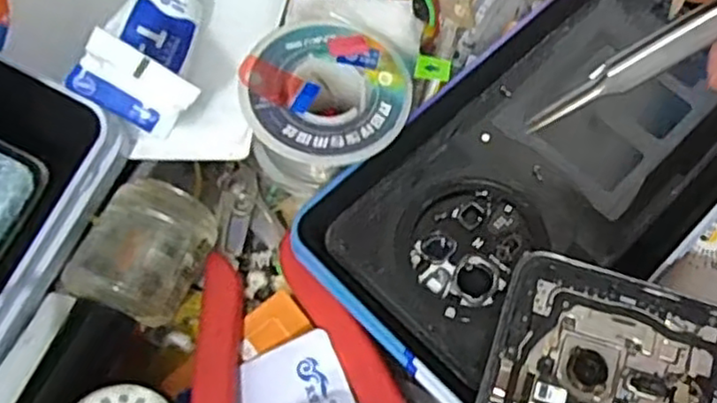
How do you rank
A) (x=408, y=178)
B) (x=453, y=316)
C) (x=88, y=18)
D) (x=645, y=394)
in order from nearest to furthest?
(x=645, y=394) < (x=453, y=316) < (x=408, y=178) < (x=88, y=18)

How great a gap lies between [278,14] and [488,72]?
80 mm

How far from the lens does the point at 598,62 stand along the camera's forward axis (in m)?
0.237

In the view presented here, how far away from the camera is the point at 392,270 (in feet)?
0.703

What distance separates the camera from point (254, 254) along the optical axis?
24.5 centimetres

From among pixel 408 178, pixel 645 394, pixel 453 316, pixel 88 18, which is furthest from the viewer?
pixel 88 18

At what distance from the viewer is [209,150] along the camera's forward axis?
0.240 m

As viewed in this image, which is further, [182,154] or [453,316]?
[182,154]

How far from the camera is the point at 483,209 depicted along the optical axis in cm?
22.0

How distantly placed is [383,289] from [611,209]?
3.12 inches

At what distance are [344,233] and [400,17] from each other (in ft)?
0.277

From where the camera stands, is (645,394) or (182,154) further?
(182,154)

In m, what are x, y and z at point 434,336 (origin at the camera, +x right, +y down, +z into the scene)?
(0.023, 0.041, 0.202)

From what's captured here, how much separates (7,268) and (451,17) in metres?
0.176

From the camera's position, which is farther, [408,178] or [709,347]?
[408,178]

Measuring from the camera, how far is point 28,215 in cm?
21.8

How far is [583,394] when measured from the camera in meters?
0.170

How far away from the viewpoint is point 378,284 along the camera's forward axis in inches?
8.37

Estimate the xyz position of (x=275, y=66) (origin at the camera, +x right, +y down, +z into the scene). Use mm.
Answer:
(-25, -43, 234)

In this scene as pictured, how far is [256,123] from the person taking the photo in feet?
0.739

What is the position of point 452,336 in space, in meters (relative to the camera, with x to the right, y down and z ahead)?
(0.029, 0.041, 0.202)

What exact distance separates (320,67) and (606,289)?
0.390 ft

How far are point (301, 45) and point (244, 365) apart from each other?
0.106m
